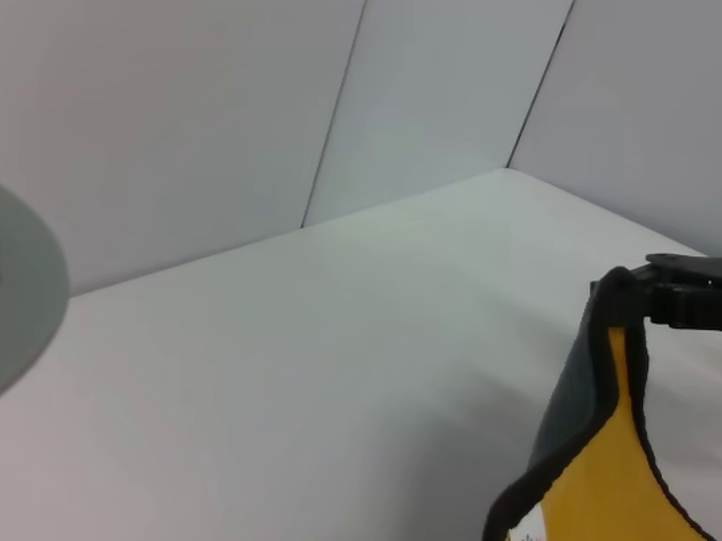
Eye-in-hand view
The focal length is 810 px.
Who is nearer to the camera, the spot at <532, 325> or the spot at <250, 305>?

the spot at <250, 305>

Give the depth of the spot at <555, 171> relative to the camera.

87 cm

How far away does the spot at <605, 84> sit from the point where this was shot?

82 cm

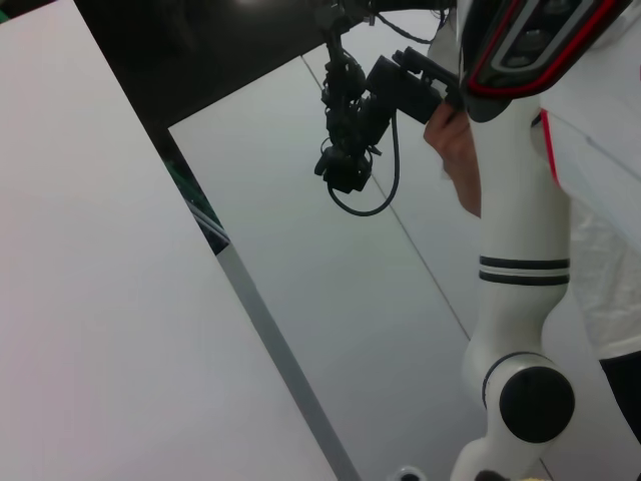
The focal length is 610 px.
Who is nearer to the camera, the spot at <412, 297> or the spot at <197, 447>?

the spot at <197, 447>

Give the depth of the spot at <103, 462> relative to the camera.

77 cm

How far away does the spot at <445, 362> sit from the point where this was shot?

112 cm

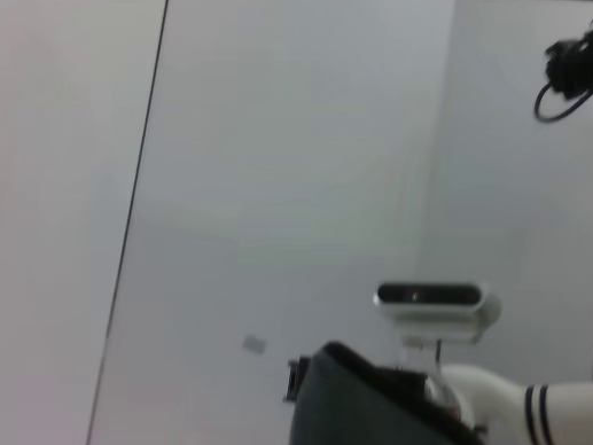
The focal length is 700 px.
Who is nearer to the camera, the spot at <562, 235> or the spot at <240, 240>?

the spot at <240, 240>

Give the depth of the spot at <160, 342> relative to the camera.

86 cm

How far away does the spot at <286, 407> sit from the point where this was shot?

85 cm

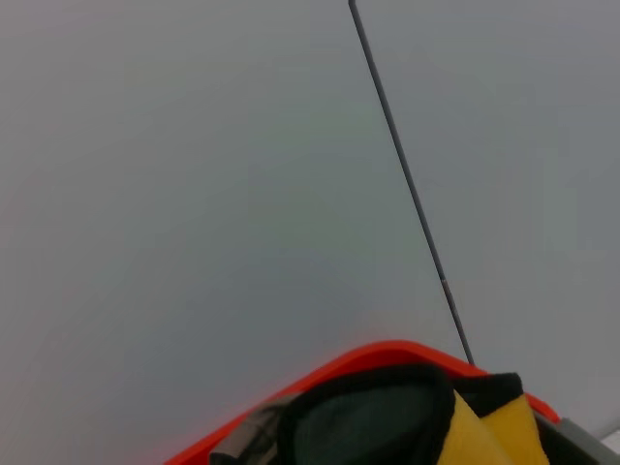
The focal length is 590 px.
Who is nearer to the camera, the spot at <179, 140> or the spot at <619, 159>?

the spot at <179, 140>

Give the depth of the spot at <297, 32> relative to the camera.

36 cm

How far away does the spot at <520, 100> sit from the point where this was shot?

42 cm

